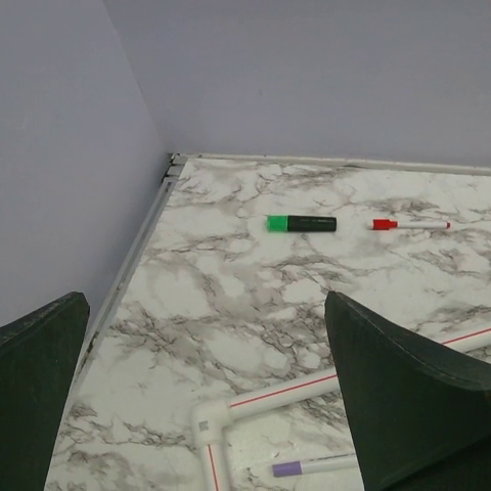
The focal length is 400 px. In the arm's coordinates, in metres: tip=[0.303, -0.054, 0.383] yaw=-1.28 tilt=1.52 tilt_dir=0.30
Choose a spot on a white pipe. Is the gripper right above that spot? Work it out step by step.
White pipe: at (213, 414)
Spot straight below the gripper: (274, 465)
Offset right in the image ~ -0.064 m
Offset up in the image ~ 0.049 m
Image right, in the arm's axes = (cos(yaw), sin(yaw)) = (cos(-1.28), sin(-1.28)) = (0.287, -0.958)
Image up, in the arm's axes = (-sin(yaw), cos(yaw)) = (0.958, 0.287)
Move = offset right * image right + offset up * image up = -0.064 * (0.287, -0.958) + 0.049 * (0.958, 0.287) = (0.029, 0.075) m
New position = tip + move = (0.303, -0.054) + (0.029, 0.075) = (0.332, 0.021) m
Distance to move = sqrt(0.029**2 + 0.075**2) = 0.080 m
Lined up (within 0.02 m)? 0.080 >= 0.02, so no
